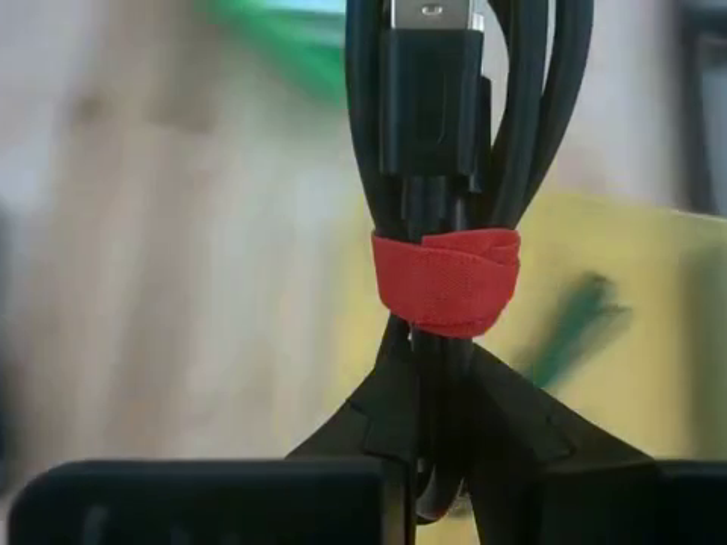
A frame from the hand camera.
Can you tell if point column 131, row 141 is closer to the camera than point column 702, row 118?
Yes.
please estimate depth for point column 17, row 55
Approximately 0.278 m.
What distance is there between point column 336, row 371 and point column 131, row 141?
Approximately 0.172 m.
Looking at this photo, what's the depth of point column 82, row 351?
Approximately 0.254 m.
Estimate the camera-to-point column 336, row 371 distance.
Approximately 0.275 m.
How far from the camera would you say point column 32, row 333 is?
Approximately 0.251 m.
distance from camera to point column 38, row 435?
Approximately 0.243 m.
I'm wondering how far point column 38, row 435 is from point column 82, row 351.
Approximately 0.043 m.
